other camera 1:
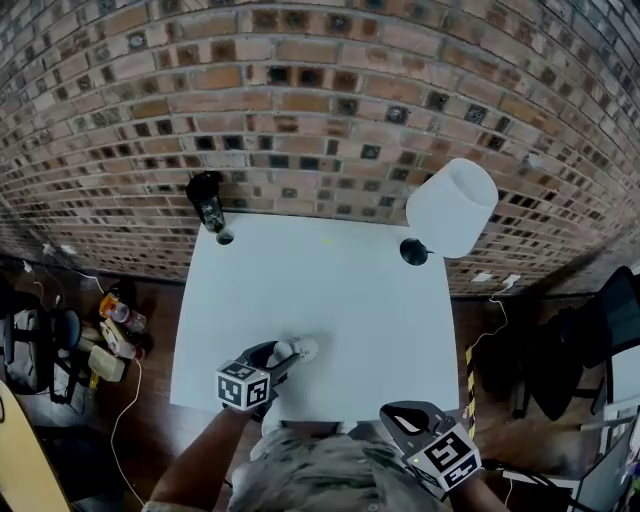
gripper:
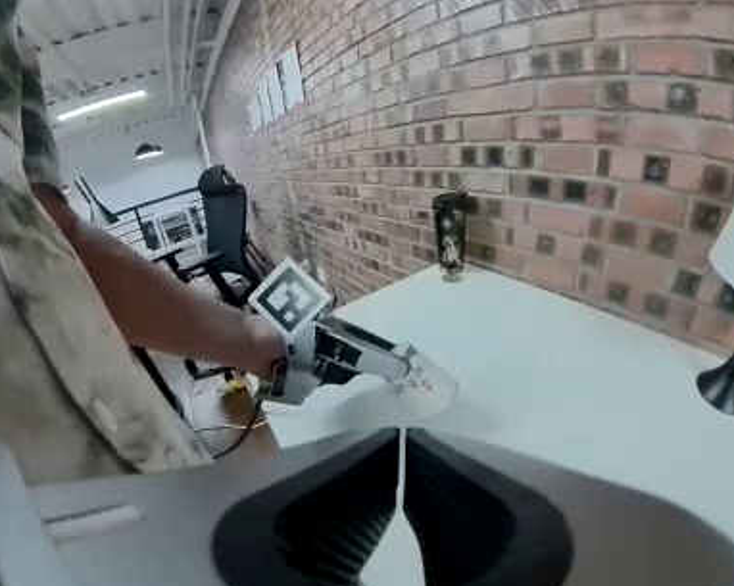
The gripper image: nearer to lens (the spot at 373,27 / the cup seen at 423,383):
The cup seen at 423,383.
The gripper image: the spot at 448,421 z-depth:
14.4 inches.
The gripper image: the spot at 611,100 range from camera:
12.8 inches.
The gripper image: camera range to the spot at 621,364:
14.2 inches.
